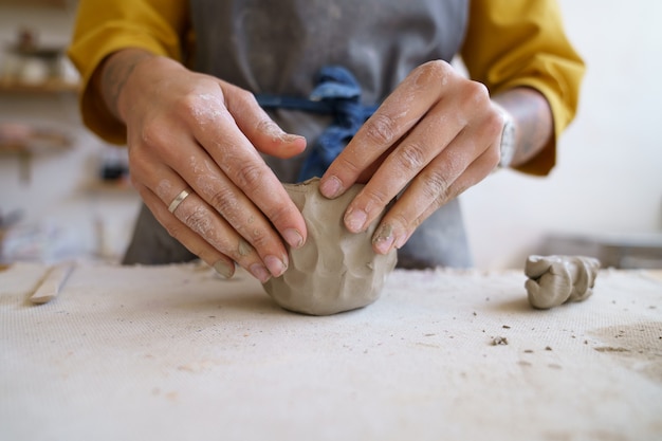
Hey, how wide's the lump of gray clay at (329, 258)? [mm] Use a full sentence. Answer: Side to side, the width of the lump of gray clay at (329, 258) is about 94 millimetres.
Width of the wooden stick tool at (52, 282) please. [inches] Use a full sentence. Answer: The wooden stick tool at (52, 282) has a width of 0.7 inches.
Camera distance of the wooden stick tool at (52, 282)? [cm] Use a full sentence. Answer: Measured from the camera, the wooden stick tool at (52, 282) is 51.1 centimetres away.
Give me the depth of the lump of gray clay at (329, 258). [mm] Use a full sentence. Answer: The lump of gray clay at (329, 258) sits 452 millimetres from the camera.
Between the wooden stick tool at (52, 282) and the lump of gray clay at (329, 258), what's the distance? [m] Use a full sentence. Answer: The wooden stick tool at (52, 282) and the lump of gray clay at (329, 258) sit about 0.227 metres from each other.
